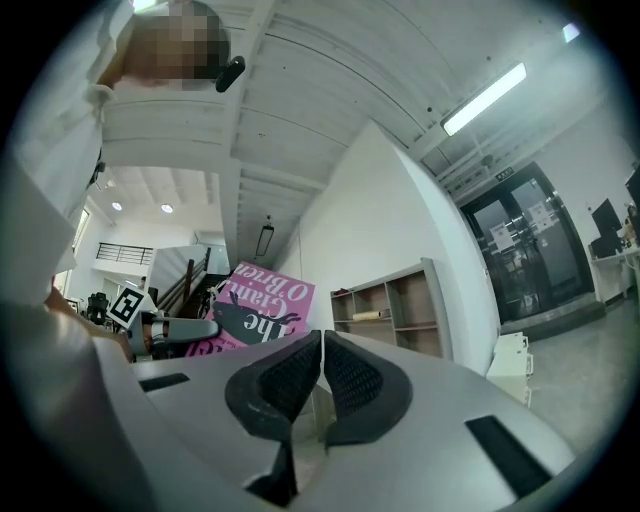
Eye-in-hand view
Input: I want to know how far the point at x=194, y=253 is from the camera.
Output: That's 449.9 centimetres.
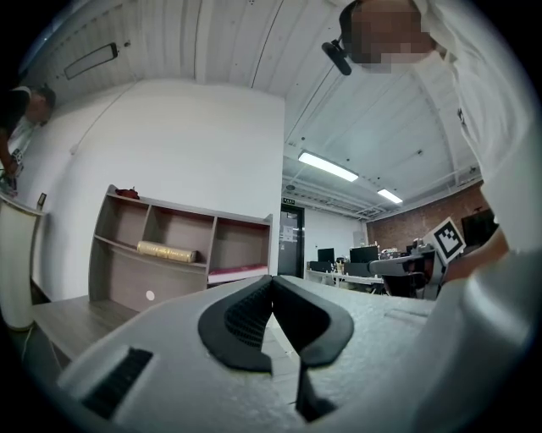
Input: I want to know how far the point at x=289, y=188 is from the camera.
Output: That's 270.8 centimetres.
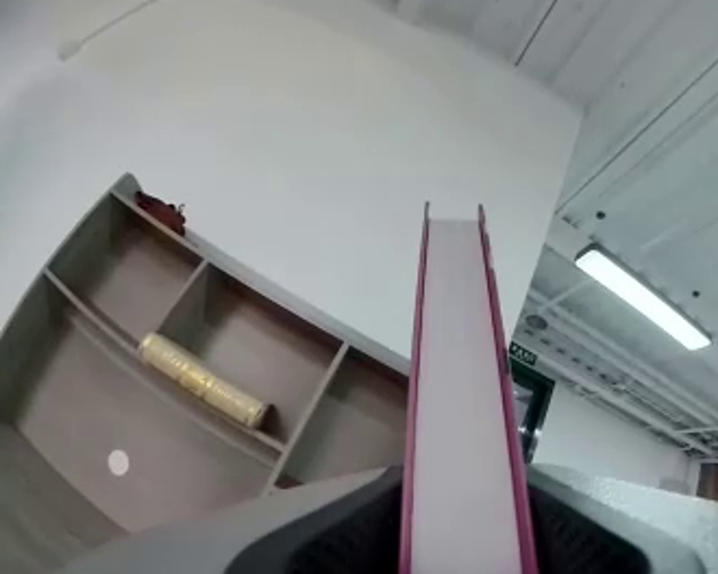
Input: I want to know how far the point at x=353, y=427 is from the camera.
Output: That's 66.7 centimetres.
